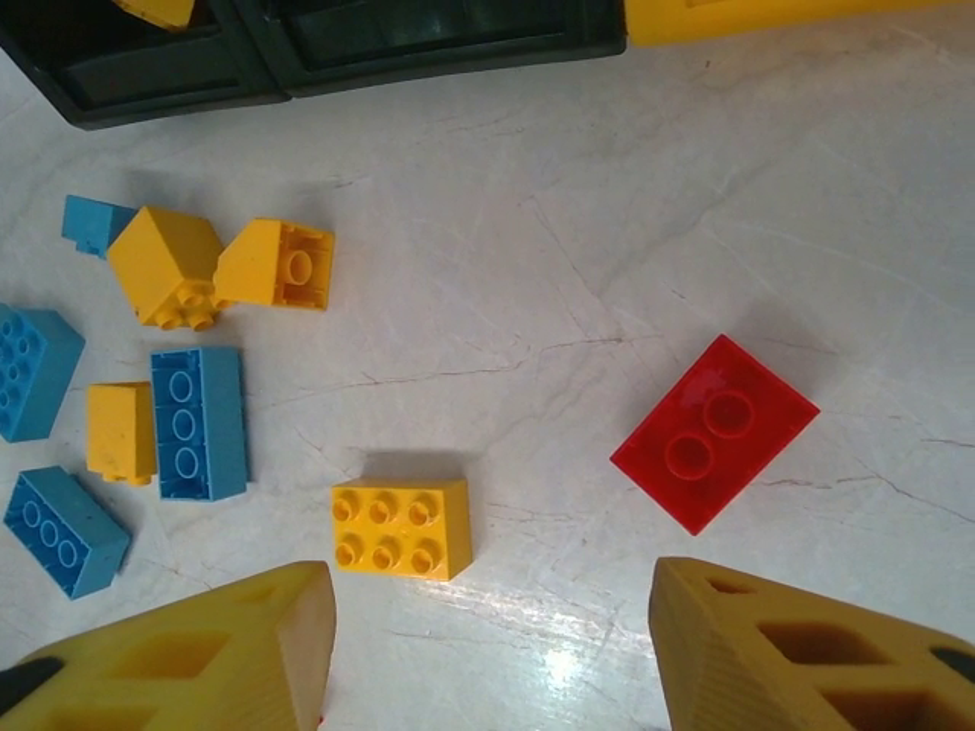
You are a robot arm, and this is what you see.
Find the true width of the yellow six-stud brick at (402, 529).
3.3 cm
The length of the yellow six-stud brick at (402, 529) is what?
5.1 cm
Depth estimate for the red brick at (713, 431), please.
16.4 cm
